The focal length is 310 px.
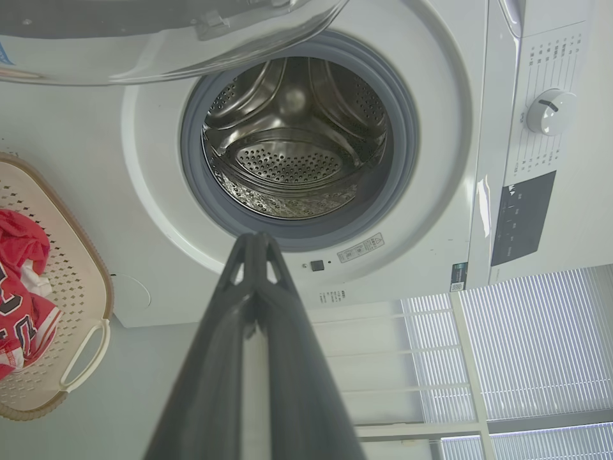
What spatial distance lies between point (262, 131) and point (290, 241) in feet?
1.298

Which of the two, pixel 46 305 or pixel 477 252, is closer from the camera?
pixel 46 305

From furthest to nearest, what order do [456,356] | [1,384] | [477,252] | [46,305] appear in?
[456,356] → [477,252] → [46,305] → [1,384]

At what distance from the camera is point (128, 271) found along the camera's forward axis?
567 mm

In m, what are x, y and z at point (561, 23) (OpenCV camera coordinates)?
(0.291, -0.236, 0.367)

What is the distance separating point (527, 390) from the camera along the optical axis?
1681mm

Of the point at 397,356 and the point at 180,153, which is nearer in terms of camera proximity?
the point at 180,153

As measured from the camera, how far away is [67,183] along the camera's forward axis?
0.458 meters

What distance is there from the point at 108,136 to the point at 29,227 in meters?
0.181

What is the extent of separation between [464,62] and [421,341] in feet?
6.155

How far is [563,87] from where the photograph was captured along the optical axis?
0.413 meters

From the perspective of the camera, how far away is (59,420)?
1.647 ft

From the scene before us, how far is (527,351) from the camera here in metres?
1.684

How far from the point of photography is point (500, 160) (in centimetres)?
46.2

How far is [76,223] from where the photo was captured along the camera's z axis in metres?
0.435

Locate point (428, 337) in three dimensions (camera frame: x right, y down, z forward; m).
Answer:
(0.714, 0.636, 1.959)

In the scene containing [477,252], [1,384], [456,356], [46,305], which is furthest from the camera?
[456,356]

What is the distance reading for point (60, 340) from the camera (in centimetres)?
43.6

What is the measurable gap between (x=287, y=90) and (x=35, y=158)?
0.548 meters

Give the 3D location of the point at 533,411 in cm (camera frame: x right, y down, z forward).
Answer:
(112.2, 89.9, 166.1)

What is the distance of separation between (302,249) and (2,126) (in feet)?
1.671

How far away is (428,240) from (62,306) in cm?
61.5

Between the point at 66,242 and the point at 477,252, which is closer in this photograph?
the point at 66,242
